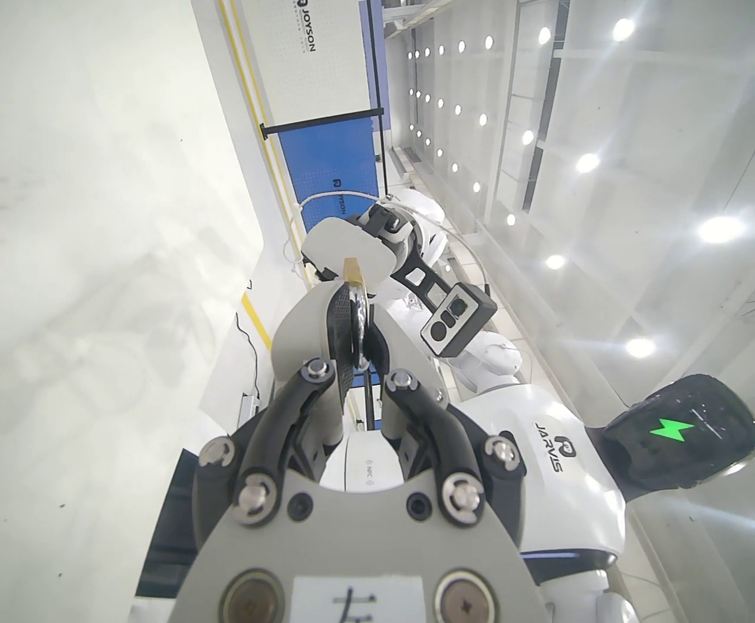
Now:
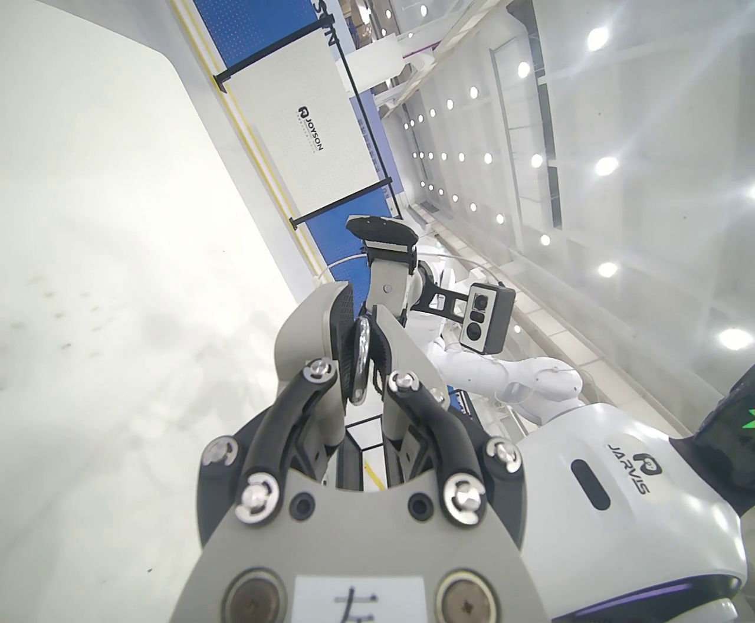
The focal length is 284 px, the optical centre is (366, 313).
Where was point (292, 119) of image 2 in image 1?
[286, 5]
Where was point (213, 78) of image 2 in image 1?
out of view
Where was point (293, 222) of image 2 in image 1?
[264, 129]
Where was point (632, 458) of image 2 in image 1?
[553, 438]
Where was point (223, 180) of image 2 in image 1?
[194, 48]
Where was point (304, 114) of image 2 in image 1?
[302, 3]
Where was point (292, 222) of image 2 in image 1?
[263, 129]
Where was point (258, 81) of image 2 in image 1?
out of view
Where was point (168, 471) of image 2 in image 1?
[88, 397]
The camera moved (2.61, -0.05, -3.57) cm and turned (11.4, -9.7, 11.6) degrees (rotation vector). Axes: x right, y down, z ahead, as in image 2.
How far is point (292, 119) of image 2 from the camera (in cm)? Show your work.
Match in image 1: (286, 5)
Lens distortion: too large to triangulate
Estimated depth ≈ 262.8 cm
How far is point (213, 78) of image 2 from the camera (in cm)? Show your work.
Match in image 1: out of view, so can't triangulate
Estimated depth ≈ 237.3 cm
